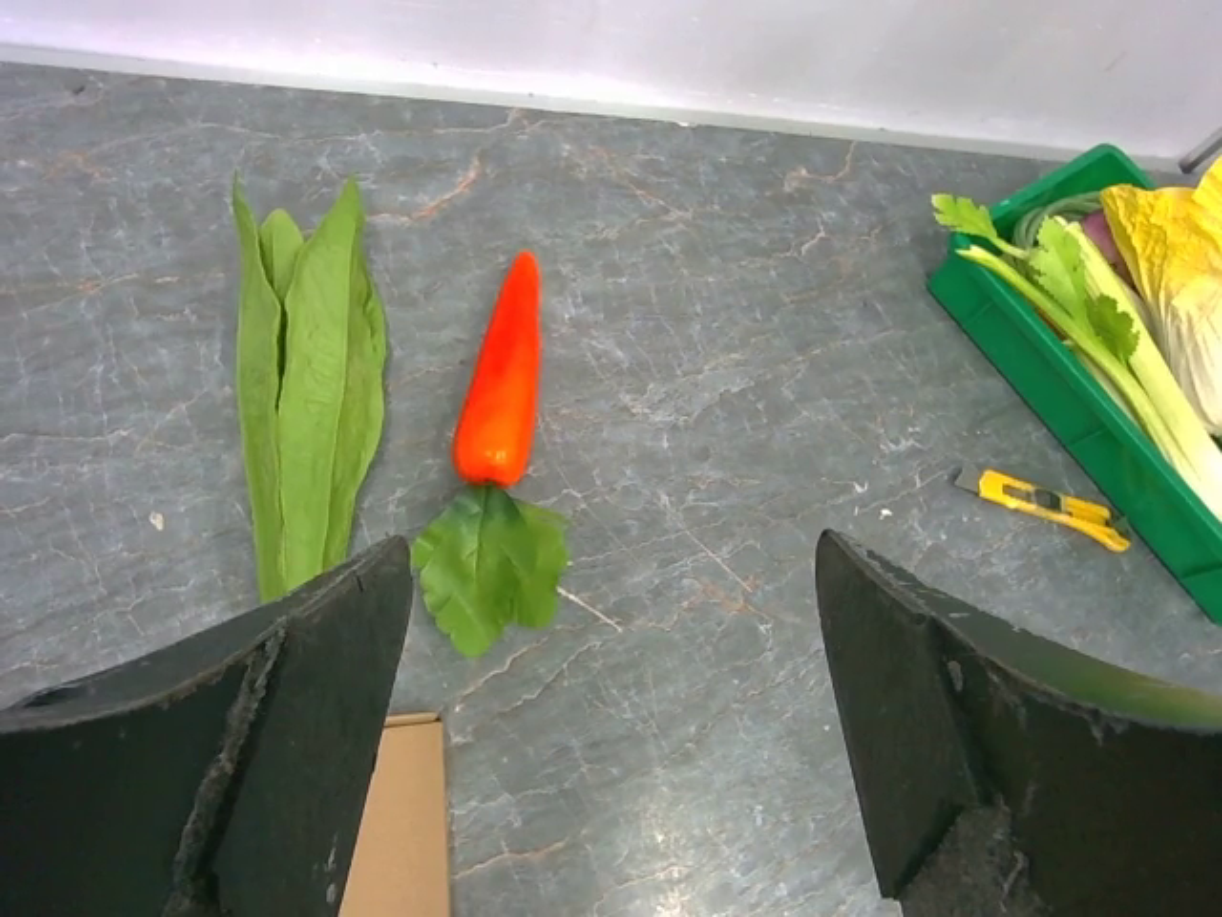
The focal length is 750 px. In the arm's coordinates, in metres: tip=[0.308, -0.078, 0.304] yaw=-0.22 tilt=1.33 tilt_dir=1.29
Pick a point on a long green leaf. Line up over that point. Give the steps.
Long green leaf: pixel (306, 373)
Where the gripper would land: (491, 726)
Error right in the image ≈ -0.113 m
Error up in the image ≈ 0.168 m
Image right, in the arm's axes = (cos(yaw), sin(yaw)) = (cos(-0.22), sin(-0.22)) = (0.976, -0.218)
Image up, in the arm's axes = (-sin(yaw), cos(yaw)) = (0.218, 0.976)
Move = error right × image right + error up × image up = -0.113 × (0.976, -0.218) + 0.168 × (0.218, 0.976) = (-0.074, 0.189) m
New position = tip + move = (0.308, -0.078) + (-0.074, 0.189) = (0.234, 0.111) m
Distance to move = √((-0.074)² + 0.189²) = 0.203 m
Already lined up (within 0.02 m)? 0.203 ≥ 0.02, so no
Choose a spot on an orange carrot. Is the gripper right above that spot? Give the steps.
Orange carrot: pixel (501, 379)
Where the gripper would land: (491, 726)
Error right in the image ≈ -0.010 m
Error up in the image ≈ 0.191 m
Image right, in the arm's axes = (cos(yaw), sin(yaw)) = (cos(-0.22), sin(-0.22)) = (0.976, -0.218)
Image up, in the arm's axes = (-sin(yaw), cos(yaw)) = (0.218, 0.976)
Move = error right × image right + error up × image up = -0.010 × (0.976, -0.218) + 0.191 × (0.218, 0.976) = (0.032, 0.189) m
New position = tip + move = (0.308, -0.078) + (0.032, 0.189) = (0.340, 0.111) m
Distance to move = √(0.032² + 0.189²) = 0.192 m
Lined up (within 0.02 m)? 0.192 ≥ 0.02, so no
